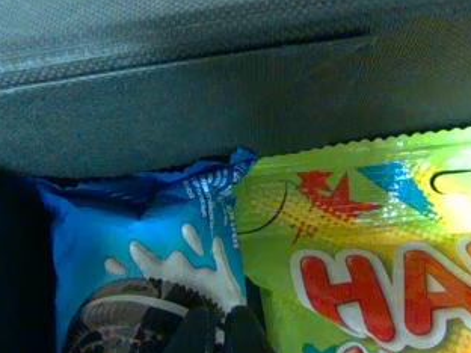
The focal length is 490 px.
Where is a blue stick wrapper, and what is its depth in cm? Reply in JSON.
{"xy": [147, 260], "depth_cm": 9.3}
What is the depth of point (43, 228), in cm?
11.0
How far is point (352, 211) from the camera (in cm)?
11.2
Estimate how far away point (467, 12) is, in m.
0.069
